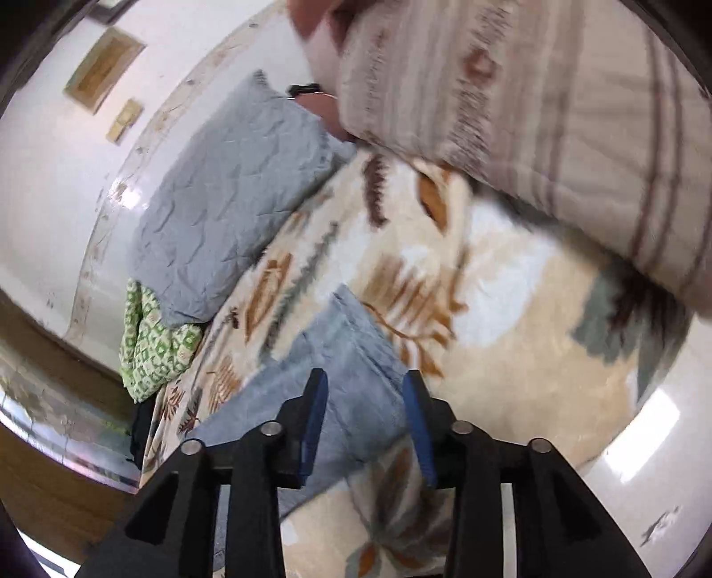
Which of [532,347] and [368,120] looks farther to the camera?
[368,120]

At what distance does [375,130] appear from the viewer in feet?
1.237

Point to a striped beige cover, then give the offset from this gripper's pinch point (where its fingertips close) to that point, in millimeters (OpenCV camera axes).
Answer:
(534, 111), offset (114, -165, -9)

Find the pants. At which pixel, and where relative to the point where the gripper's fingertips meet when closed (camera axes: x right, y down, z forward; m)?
(347, 356), offset (-0.012, 0.006, 0.095)

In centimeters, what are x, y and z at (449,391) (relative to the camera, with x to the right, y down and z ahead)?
(5.7, 5.5, 16.3)

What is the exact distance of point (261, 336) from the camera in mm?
395

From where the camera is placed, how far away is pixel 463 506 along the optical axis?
0.152ft

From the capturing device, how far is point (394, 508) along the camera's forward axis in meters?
0.145

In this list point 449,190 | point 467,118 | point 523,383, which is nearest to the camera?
point 523,383

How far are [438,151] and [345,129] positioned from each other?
36.6cm

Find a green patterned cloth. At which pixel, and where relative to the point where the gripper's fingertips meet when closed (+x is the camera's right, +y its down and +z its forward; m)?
(151, 343), offset (-0.580, 0.070, 0.460)

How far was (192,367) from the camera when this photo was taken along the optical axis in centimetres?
59.4

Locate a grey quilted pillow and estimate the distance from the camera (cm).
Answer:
[223, 200], 52.9 cm

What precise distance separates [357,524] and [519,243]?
238 millimetres

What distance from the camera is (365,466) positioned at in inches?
6.92

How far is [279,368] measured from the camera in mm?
266

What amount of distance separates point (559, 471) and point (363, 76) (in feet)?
1.801

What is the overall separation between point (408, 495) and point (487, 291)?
148 mm

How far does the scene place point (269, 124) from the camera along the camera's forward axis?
0.487 meters

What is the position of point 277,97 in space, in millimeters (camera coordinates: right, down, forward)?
(-196, -487, 483)

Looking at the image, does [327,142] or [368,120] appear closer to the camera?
[368,120]
